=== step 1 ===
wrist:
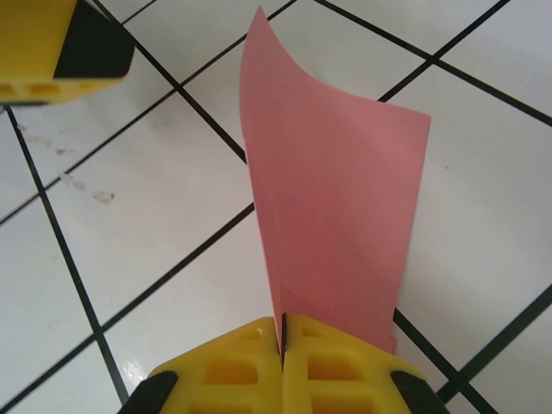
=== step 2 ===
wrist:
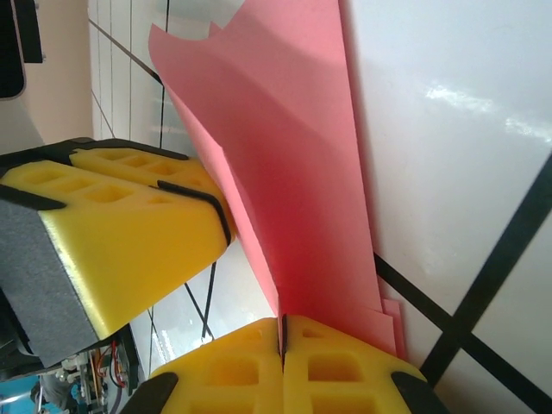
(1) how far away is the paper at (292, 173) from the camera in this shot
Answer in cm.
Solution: 9.6
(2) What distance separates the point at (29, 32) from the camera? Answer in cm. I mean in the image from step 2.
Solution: 12.1
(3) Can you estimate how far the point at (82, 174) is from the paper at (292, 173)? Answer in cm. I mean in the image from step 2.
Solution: 6.1
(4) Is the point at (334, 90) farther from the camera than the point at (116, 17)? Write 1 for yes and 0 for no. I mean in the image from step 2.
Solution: 0
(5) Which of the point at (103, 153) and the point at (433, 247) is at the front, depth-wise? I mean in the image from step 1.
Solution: point at (433, 247)
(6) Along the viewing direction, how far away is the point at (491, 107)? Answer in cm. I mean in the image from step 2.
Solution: 5.4
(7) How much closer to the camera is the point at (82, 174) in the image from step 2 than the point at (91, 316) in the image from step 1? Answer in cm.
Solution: 5.4
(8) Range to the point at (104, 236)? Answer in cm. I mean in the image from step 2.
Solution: 8.0
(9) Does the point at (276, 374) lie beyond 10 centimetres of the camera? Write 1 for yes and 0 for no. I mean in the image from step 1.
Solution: 0
